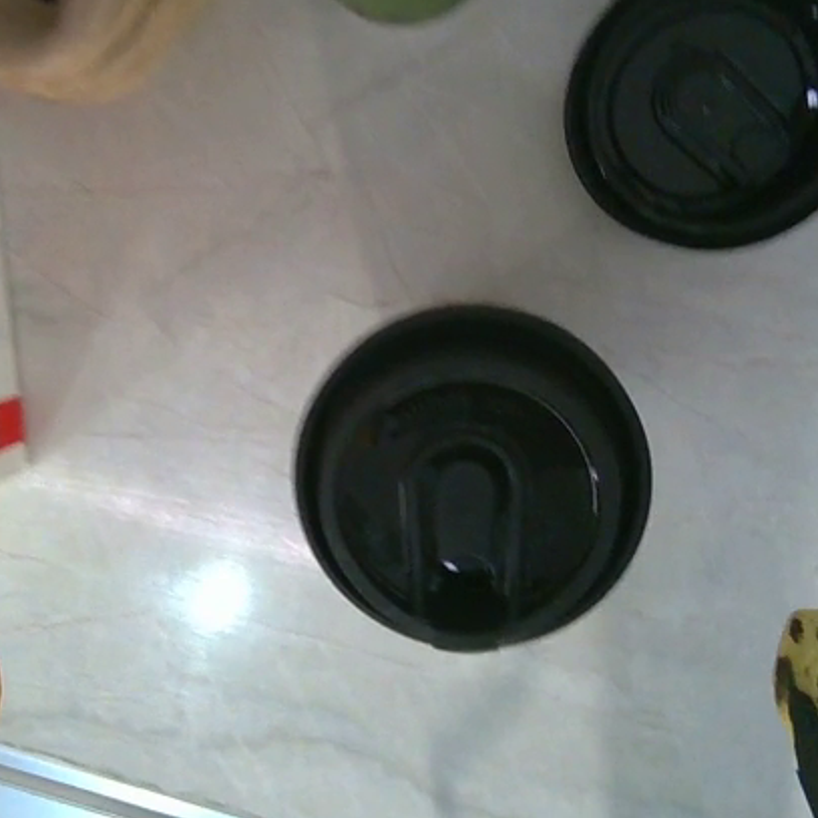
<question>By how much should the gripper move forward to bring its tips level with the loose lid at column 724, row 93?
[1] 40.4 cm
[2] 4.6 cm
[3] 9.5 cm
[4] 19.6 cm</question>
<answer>4</answer>
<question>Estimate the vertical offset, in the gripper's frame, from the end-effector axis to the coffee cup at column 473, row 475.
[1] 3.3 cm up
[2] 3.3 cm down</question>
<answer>2</answer>
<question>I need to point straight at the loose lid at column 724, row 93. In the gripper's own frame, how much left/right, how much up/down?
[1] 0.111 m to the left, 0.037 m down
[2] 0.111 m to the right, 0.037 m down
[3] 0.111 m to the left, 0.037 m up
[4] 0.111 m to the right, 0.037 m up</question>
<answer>4</answer>
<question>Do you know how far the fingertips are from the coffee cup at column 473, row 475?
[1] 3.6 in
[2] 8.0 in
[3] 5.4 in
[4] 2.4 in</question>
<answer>1</answer>
